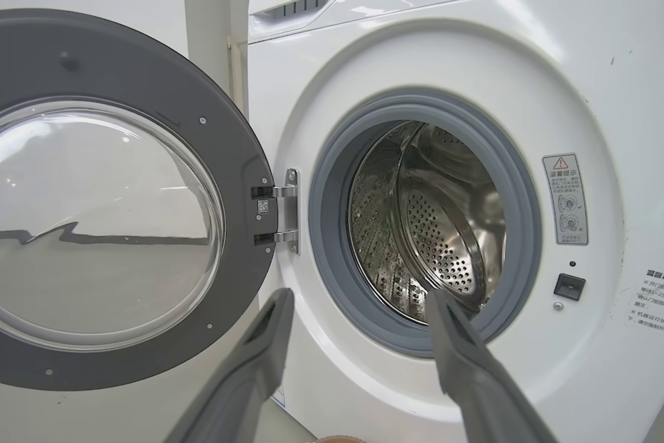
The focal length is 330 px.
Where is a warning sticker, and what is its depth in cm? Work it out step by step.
Location: (565, 199)
Opposite edges: (559, 155), (574, 244)
Span in pixels = sqrt((574 - 559)^2 + (244 - 155)^2) = 90 px
Physical span ≈ 7.9 cm
Distance from the camera = focal length * physical span / span in pixels = 330 * 7.9 / 90 = 29.0 cm
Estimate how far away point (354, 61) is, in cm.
39.1
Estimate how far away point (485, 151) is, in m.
0.317
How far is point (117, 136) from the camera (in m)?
0.360
